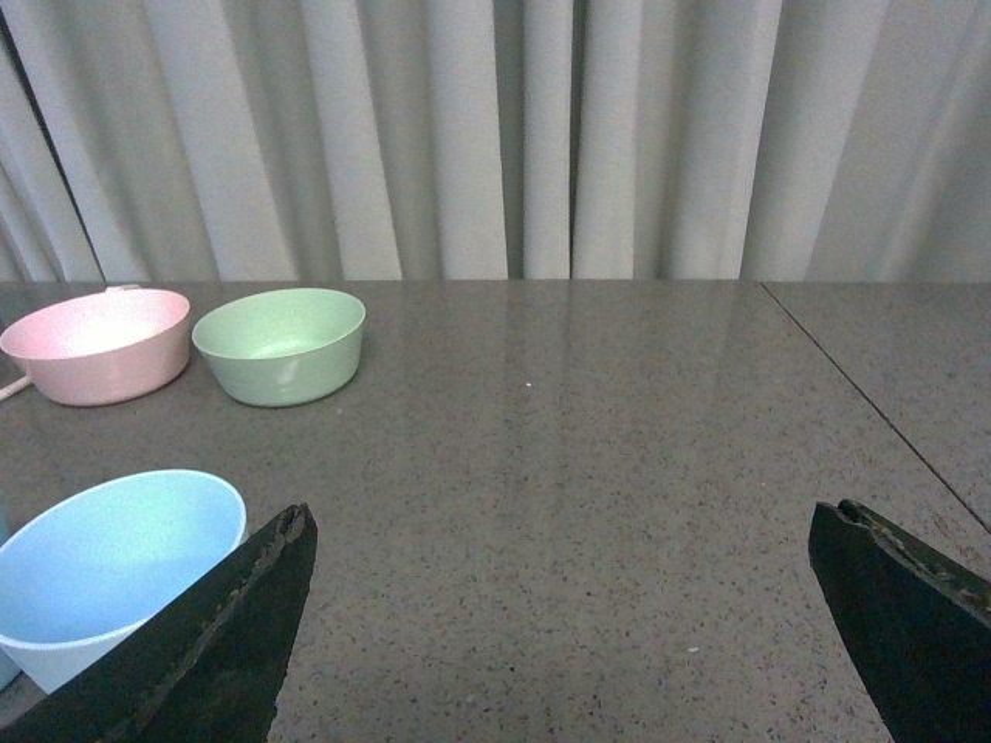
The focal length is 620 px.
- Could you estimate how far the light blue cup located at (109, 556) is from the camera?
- 0.235 metres
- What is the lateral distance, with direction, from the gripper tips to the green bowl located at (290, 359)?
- 0.140 metres left
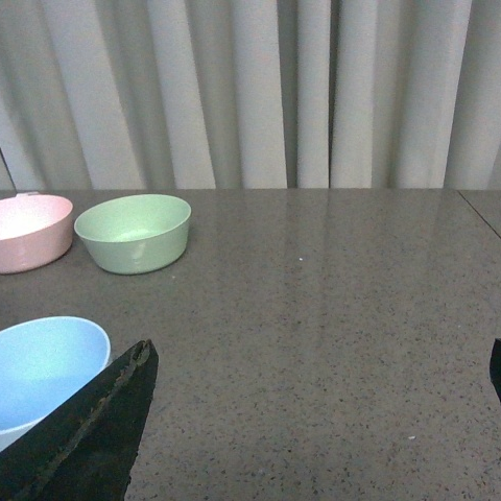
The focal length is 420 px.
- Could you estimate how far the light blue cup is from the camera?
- 0.236 metres
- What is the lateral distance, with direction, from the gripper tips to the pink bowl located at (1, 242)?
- 0.277 metres left
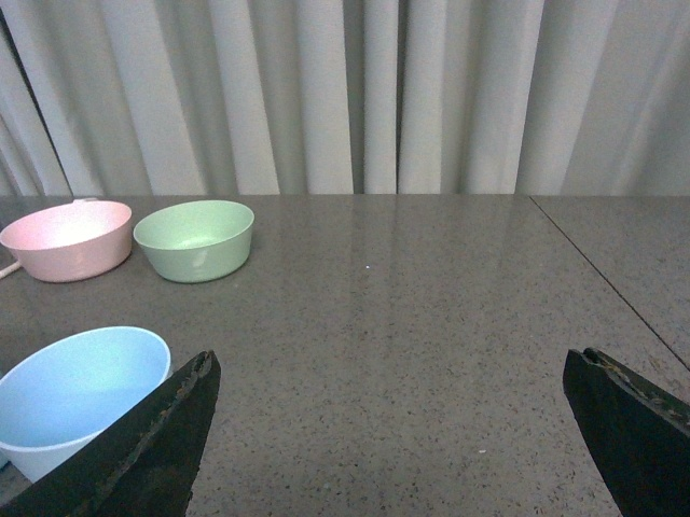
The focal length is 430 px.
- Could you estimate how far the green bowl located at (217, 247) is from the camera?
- 0.398 metres
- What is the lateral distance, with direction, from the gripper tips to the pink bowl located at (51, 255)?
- 0.285 metres left
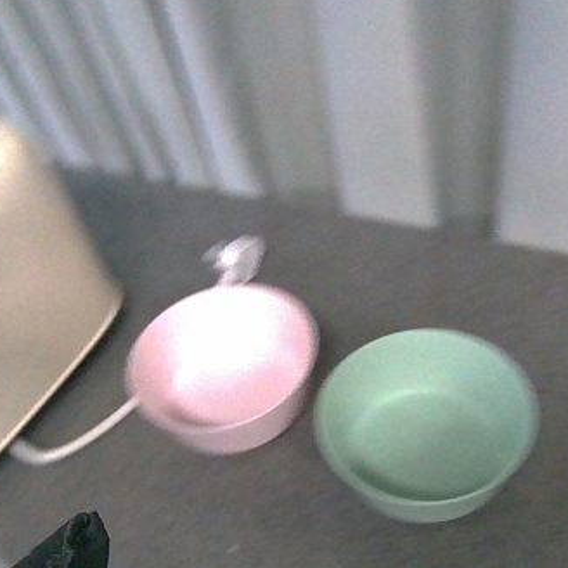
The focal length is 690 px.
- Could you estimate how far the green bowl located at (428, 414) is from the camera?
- 0.424 metres
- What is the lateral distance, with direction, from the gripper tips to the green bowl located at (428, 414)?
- 0.066 metres right
